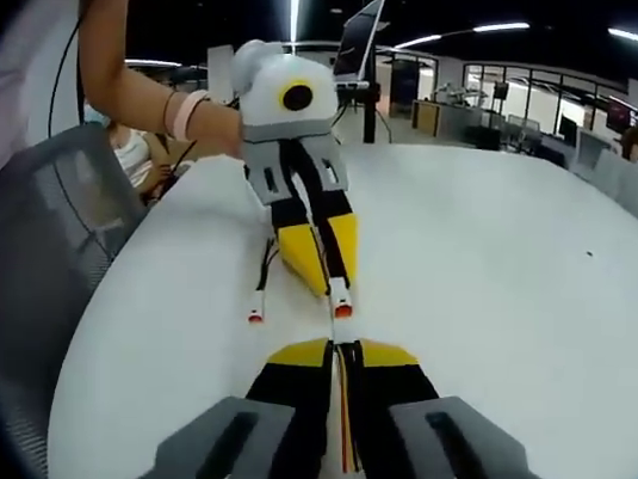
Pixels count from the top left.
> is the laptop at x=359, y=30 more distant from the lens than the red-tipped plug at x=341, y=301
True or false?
true
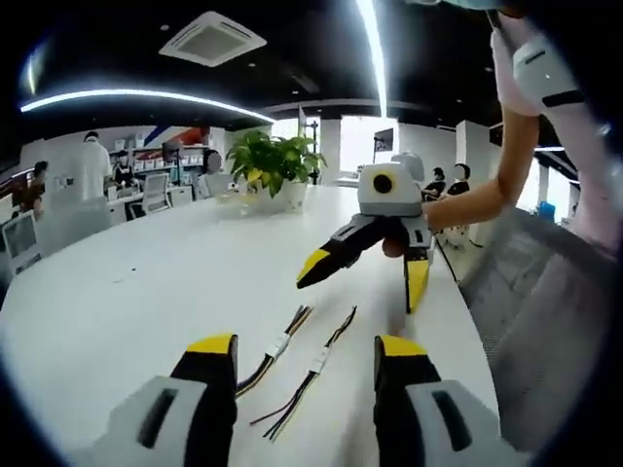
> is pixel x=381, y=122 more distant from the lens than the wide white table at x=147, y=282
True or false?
true
